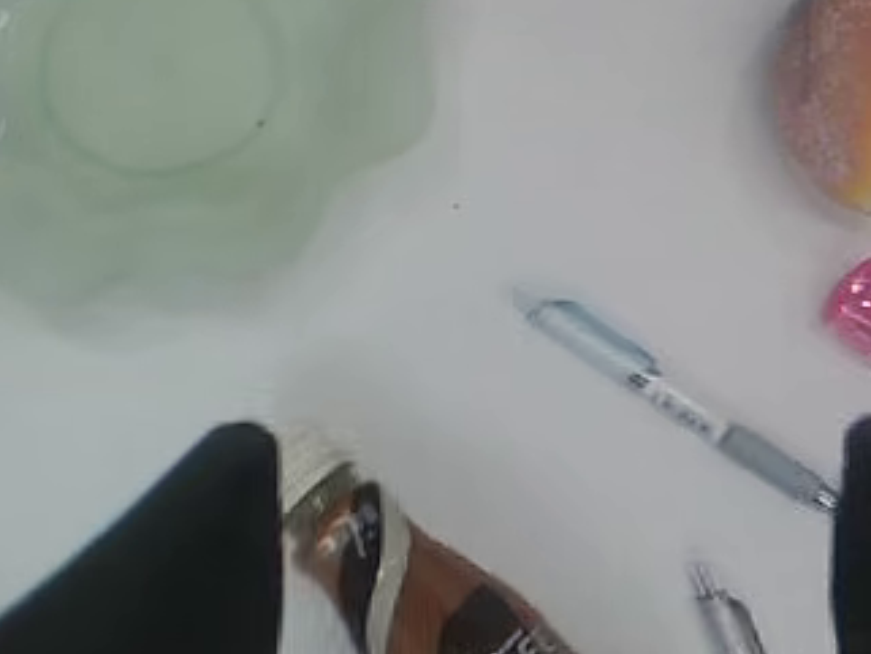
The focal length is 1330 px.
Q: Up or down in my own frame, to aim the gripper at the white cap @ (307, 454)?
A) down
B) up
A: A)
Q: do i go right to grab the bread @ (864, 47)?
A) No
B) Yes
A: B)
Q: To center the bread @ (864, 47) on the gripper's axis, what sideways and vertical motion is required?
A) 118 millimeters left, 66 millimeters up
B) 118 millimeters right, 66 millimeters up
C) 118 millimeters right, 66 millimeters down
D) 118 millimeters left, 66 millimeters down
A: C)
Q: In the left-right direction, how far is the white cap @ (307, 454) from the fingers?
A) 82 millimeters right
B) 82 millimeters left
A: B)
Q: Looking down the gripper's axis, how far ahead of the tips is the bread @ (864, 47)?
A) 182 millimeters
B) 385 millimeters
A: B)
